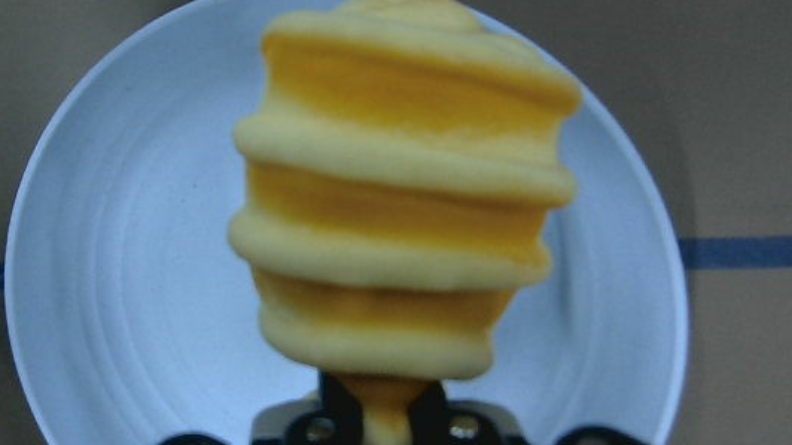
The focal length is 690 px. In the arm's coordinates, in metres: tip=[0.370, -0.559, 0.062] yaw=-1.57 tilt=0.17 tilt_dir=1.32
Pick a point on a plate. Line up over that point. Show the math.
Plate: at (125, 256)
Spot straight below the gripper: (371, 372)
Offset right in the picture ≈ -0.088 m
Offset up in the picture ≈ 0.010 m
Picture right, in the arm's axes = (cos(yaw), sin(yaw)) = (cos(-1.57), sin(-1.57)) = (0.001, -1.000)
Picture up, in the arm's axes = (-sin(yaw), cos(yaw)) = (1.000, 0.001)
Move = offset right × picture right + offset up × picture up = -0.088 × (0.001, -1.000) + 0.010 × (1.000, 0.001) = (0.010, 0.088) m
Goal = tip + move = (0.370, -0.559) + (0.010, 0.088) = (0.380, -0.471) m
Length of the move = √(0.010² + 0.088²) = 0.089 m
Lined up already (within 0.02 m)? 0.089 ≥ 0.02, so no
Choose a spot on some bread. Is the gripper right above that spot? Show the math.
Bread: at (405, 200)
Spot straight below the gripper: (371, 372)
Offset right in the picture ≈ 0.010 m
Offset up in the picture ≈ 0.047 m
Picture right, in the arm's axes = (cos(yaw), sin(yaw)) = (cos(-1.57), sin(-1.57)) = (0.001, -1.000)
Picture up, in the arm's axes = (-sin(yaw), cos(yaw)) = (1.000, 0.001)
Move = offset right × picture right + offset up × picture up = 0.010 × (0.001, -1.000) + 0.047 × (1.000, 0.001) = (0.047, -0.010) m
Goal = tip + move = (0.370, -0.559) + (0.047, -0.010) = (0.417, -0.569) m
Length of the move = √(0.047² + (-0.010)²) = 0.048 m
Lined up (within 0.02 m)? 0.048 ≥ 0.02, so no
